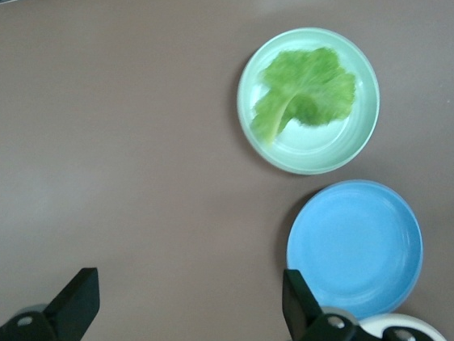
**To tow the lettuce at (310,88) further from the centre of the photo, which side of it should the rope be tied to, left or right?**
Right

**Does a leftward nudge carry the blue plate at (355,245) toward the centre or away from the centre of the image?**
Toward the centre

